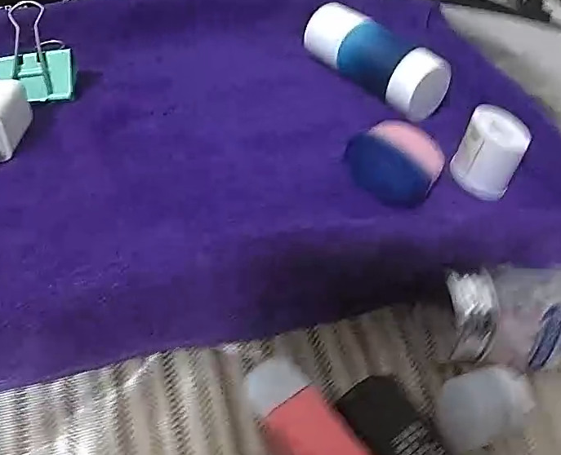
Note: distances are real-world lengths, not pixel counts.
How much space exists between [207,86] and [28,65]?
8.9 centimetres

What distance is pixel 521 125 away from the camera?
0.790ft

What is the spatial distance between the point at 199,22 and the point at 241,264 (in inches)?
7.84

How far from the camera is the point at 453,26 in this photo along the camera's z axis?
1.010 ft

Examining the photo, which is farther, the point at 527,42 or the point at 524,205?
the point at 527,42

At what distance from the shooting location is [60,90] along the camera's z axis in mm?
224

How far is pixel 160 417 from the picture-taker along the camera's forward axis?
13.2cm

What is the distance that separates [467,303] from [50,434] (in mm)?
128

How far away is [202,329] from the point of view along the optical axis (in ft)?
0.461

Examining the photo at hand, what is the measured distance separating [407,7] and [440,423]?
0.261 m

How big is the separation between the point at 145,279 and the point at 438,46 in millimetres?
249

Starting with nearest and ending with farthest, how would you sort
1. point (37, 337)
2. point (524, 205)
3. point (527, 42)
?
point (37, 337) → point (524, 205) → point (527, 42)

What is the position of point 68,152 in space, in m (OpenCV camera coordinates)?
(-0.087, -0.035, 0.199)

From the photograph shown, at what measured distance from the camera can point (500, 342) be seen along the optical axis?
0.465 ft

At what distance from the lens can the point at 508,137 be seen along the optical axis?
208 mm

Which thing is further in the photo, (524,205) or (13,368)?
(524,205)

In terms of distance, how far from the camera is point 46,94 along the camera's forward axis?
8.69 inches

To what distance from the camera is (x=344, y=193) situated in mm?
203

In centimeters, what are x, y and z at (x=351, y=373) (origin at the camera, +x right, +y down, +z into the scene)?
(2.3, 4.5, 15.1)

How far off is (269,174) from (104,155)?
0.068m

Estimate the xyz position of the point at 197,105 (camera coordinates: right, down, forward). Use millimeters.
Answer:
(-37, -59, 233)

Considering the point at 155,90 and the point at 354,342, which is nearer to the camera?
the point at 354,342

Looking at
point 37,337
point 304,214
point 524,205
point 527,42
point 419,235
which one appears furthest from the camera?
point 527,42
